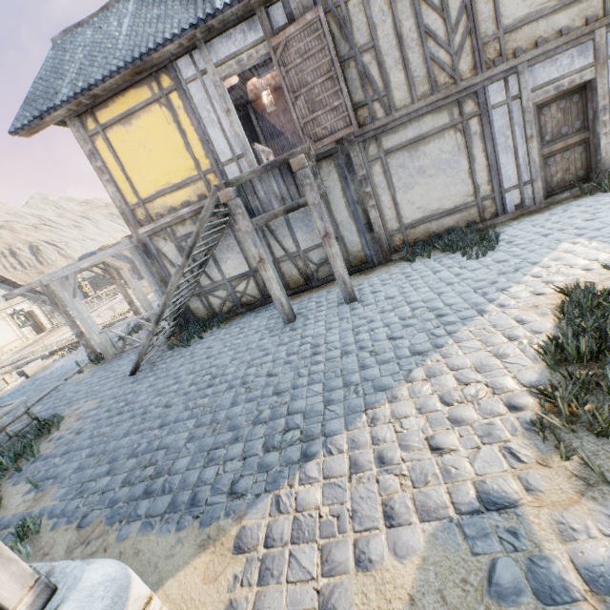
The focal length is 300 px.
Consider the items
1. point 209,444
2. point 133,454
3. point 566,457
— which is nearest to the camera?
point 566,457

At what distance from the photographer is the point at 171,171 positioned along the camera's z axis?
7.37 meters

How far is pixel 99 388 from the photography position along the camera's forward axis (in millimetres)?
7535

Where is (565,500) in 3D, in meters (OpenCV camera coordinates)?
(1.69, 1.27, 1.97)

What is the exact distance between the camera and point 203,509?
119 inches

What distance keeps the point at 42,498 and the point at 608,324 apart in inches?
276

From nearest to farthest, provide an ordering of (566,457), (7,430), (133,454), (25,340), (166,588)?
(566,457)
(166,588)
(133,454)
(7,430)
(25,340)

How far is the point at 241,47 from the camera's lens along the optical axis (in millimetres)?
6348

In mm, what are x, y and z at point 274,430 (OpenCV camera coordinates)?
(-360, 1504, 3660)

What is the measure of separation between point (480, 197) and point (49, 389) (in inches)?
505

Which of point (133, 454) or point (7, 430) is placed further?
point (7, 430)

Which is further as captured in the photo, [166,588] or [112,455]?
[112,455]

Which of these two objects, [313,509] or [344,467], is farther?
[344,467]

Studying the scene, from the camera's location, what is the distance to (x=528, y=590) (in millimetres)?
1679

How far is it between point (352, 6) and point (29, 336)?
29.9 m

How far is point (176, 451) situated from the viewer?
4031mm

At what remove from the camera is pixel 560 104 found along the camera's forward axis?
6.38 meters

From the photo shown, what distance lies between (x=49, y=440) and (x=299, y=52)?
9053 millimetres

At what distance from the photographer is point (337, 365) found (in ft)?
14.4

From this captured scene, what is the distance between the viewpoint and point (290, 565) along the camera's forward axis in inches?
88.7

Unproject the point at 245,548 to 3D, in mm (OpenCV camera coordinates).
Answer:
(-488, 1995, 2498)

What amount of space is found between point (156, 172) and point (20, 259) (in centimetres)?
7439

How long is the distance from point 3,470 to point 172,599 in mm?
5176
